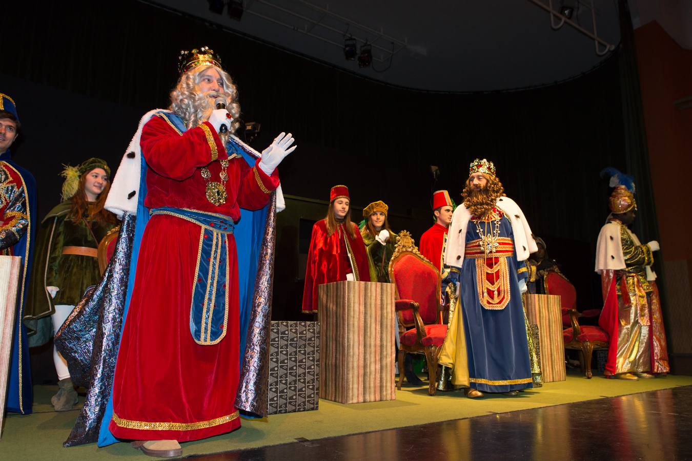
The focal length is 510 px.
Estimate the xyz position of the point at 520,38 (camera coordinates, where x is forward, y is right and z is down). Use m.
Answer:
(8.34, 2.83, -3.12)

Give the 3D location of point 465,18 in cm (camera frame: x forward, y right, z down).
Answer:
(777, 181, -322)

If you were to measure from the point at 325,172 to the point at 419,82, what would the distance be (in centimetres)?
380

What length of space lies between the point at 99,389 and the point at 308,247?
5372 mm

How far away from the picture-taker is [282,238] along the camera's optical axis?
6719mm

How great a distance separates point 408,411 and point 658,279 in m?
4.41

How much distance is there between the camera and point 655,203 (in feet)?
22.8

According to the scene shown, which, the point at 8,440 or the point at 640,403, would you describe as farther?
the point at 640,403

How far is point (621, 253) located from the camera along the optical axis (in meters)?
5.68

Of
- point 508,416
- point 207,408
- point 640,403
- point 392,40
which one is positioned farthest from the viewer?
point 392,40

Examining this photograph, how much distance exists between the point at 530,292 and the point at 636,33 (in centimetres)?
422

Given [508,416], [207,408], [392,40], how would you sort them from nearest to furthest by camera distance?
[207,408] → [508,416] → [392,40]

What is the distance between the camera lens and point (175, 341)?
216 centimetres

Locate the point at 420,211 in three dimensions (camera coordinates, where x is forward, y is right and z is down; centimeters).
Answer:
(819, 119, -30)

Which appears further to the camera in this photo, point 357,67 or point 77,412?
point 357,67

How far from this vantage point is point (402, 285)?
15.5 ft

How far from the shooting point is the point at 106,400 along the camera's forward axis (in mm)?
2232

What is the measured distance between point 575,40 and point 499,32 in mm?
1288

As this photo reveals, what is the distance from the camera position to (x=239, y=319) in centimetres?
246

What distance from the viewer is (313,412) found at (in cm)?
322

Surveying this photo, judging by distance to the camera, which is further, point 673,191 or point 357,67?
point 357,67

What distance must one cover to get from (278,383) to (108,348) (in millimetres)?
1234

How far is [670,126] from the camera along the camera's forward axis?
23.5ft
